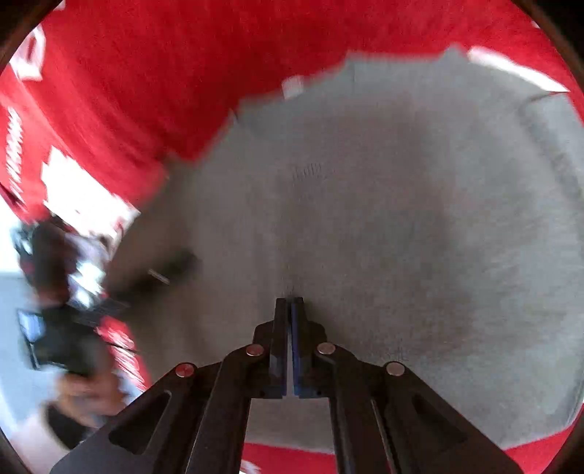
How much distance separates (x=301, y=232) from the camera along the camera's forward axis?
0.148 metres

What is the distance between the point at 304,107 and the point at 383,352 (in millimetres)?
196

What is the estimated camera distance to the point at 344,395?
0.051 metres

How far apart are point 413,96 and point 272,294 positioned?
182 millimetres

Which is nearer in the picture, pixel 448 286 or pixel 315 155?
pixel 448 286

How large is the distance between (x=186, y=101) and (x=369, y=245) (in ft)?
0.755

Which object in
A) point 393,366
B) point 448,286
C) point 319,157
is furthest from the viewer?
point 319,157

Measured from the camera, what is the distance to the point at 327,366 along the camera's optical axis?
7.0cm

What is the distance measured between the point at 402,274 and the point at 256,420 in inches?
5.76

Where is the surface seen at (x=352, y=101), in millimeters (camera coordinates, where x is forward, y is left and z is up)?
(151, -53, 114)

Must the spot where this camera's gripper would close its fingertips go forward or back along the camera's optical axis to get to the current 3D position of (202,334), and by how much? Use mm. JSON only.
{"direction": "forward", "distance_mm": 35}

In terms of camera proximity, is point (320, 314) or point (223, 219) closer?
point (320, 314)

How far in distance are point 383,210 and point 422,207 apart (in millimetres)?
25

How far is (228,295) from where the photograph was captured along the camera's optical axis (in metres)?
0.162

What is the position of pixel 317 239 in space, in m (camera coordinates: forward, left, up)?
(0.141, -0.019, 0.001)

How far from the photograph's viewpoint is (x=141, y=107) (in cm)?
17.8

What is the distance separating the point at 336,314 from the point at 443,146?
0.424 feet

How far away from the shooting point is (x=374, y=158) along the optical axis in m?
0.135

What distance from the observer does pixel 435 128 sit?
0.116 m

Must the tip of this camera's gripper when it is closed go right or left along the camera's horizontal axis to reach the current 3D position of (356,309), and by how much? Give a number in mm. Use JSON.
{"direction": "right", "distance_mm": 38}

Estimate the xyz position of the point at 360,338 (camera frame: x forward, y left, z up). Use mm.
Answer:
(114, -41, -54)

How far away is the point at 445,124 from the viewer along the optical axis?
11.2 centimetres

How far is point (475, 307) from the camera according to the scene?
8.7 cm

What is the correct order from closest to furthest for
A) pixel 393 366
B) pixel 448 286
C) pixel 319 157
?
pixel 393 366
pixel 448 286
pixel 319 157

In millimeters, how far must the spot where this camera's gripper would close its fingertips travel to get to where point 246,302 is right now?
38

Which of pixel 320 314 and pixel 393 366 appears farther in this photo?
pixel 320 314

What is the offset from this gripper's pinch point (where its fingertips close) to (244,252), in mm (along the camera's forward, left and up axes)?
(36, 33, 29)
